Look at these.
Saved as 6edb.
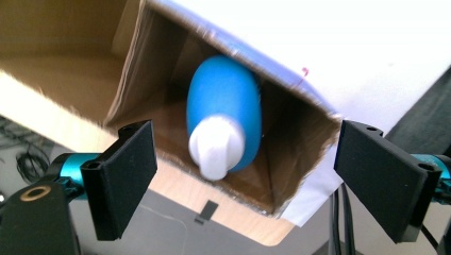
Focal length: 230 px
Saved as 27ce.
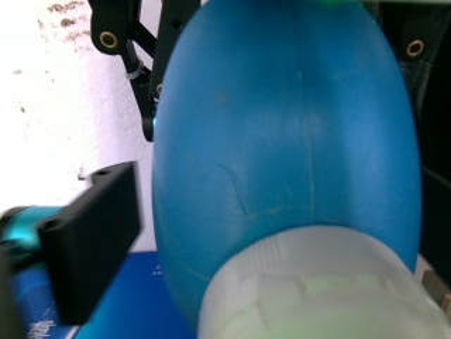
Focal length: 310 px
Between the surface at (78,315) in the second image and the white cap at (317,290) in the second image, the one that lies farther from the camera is the surface at (78,315) in the second image.
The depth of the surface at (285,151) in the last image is 0.051 metres.
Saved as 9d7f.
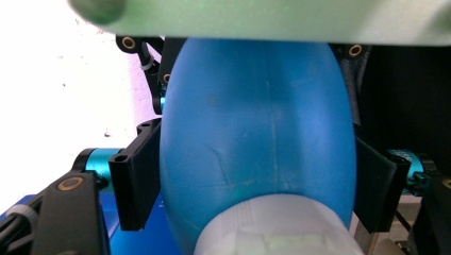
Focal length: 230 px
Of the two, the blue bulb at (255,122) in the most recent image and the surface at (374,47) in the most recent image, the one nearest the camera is the blue bulb at (255,122) in the most recent image.
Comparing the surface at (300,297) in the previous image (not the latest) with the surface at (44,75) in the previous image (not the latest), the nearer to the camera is the surface at (300,297) in the previous image (not the latest).
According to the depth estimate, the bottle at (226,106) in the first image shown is 0.138 metres from the camera.
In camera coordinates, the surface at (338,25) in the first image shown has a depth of 0.274 metres.
